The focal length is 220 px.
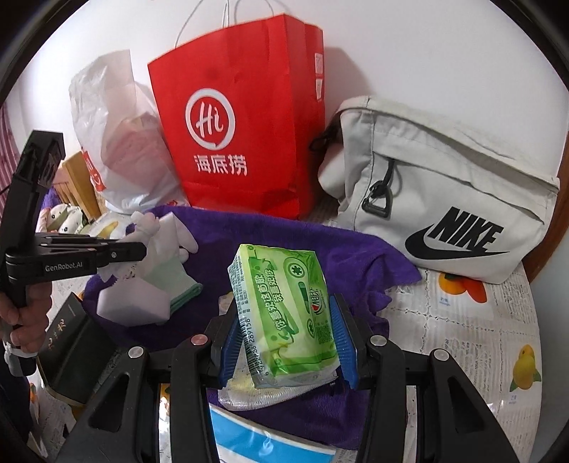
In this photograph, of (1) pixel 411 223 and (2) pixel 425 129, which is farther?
(1) pixel 411 223

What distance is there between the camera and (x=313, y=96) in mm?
229

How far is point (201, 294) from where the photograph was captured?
0.234 m

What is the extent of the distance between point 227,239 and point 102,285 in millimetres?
195

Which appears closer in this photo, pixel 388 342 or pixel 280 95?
pixel 388 342

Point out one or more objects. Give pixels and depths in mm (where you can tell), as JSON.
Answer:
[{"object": "white wall", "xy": [426, 53]}, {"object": "pale grey fabric Nike pouch", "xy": [444, 199], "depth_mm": 178}, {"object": "translucent white plastic bag", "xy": [117, 150], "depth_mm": 259}, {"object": "green plastic tissue pack", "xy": [284, 313], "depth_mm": 96}]

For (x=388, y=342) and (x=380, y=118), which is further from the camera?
(x=380, y=118)

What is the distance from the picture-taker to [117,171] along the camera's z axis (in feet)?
0.899

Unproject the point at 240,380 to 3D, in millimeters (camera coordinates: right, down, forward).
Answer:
(-33, 92, 122)

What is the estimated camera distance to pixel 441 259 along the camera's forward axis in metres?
0.211

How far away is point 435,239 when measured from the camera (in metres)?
0.200

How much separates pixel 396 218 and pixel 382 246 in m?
0.035

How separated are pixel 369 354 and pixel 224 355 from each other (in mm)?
53

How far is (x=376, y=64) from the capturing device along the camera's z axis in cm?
21.6

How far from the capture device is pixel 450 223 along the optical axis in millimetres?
185

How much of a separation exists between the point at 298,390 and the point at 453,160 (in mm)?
245

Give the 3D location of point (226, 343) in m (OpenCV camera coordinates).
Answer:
(-0.024, 0.038, 0.075)

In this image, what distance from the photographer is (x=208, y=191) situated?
325mm
